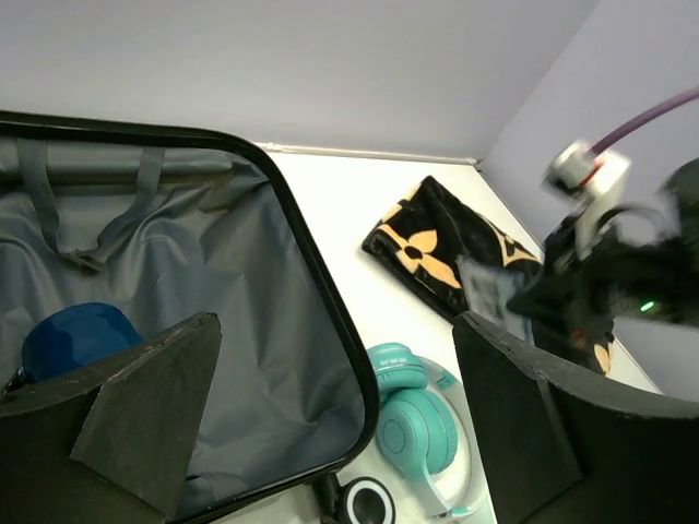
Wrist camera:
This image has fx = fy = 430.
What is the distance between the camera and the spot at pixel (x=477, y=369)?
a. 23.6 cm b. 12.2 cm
b
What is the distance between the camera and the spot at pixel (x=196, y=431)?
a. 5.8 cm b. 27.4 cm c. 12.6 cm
c
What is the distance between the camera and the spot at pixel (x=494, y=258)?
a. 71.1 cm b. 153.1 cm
a
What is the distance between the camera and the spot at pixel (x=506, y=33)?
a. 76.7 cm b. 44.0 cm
a
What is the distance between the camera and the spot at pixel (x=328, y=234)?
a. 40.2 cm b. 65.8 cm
b
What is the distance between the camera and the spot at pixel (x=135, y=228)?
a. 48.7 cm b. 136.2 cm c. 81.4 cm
a
